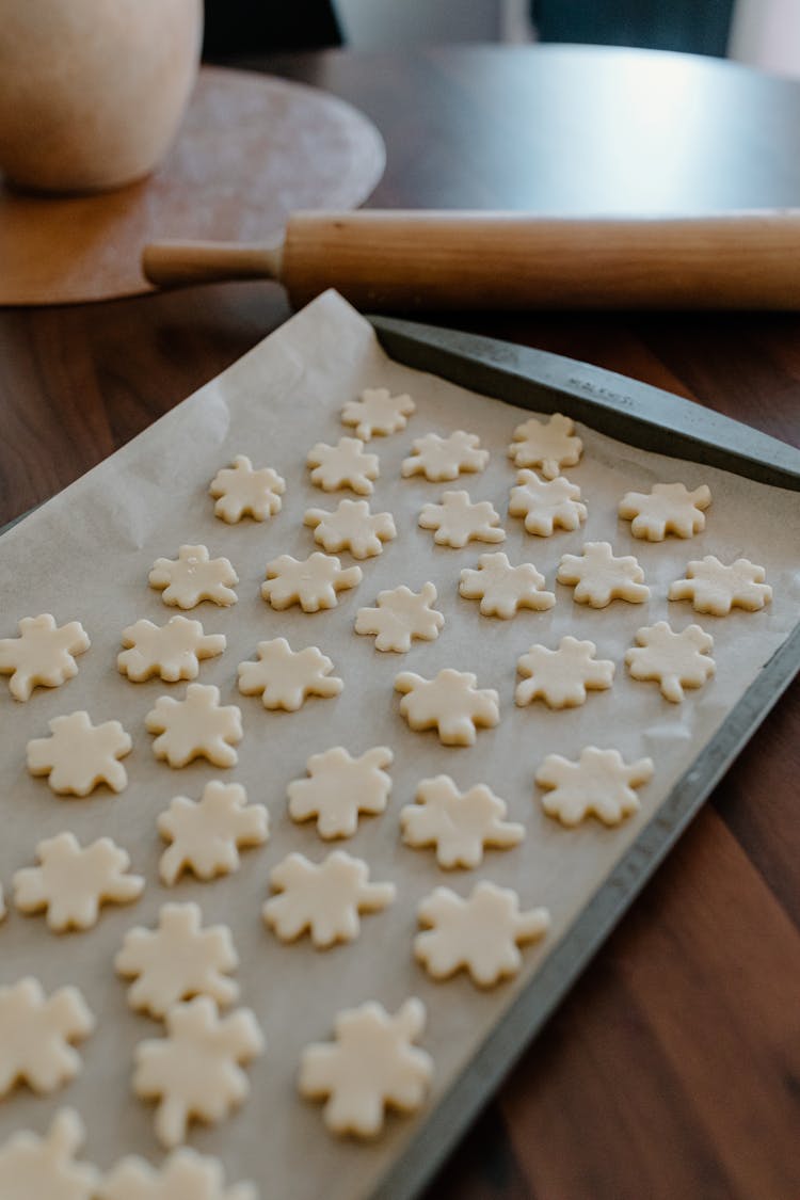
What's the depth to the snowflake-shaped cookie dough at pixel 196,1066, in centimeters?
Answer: 52.0
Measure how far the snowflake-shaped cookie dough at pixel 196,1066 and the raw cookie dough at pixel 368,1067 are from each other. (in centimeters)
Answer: 5.3
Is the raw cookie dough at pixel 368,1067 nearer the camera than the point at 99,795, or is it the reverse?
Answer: raw cookie dough at pixel 368,1067
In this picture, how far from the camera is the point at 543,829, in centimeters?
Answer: 58.9
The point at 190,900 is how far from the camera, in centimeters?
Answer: 57.6
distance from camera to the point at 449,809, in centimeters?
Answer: 59.5
